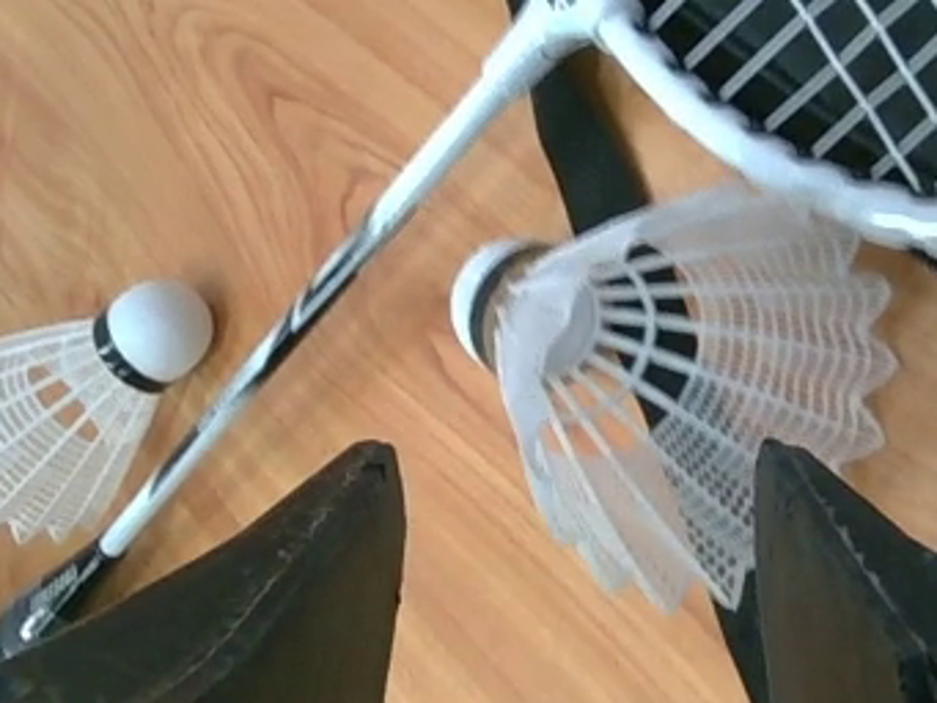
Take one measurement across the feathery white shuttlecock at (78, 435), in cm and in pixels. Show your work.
Real span ≈ 5.4 cm
Edge pixels: (39, 326), (104, 504)
Span in the image = sqrt((104 - 39)^2 + (504 - 326)^2) = 189 px
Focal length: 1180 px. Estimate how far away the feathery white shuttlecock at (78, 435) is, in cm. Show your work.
Depth = focal length * real span / span in the image = 1180 * 5.4 / 189 = 33.7 cm
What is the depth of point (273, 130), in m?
0.298
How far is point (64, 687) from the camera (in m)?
0.075
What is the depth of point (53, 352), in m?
0.309
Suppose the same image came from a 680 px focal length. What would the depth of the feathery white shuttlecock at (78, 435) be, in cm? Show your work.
Depth = focal length * real span / span in the image = 680 * 5.4 / 189 = 19.4 cm
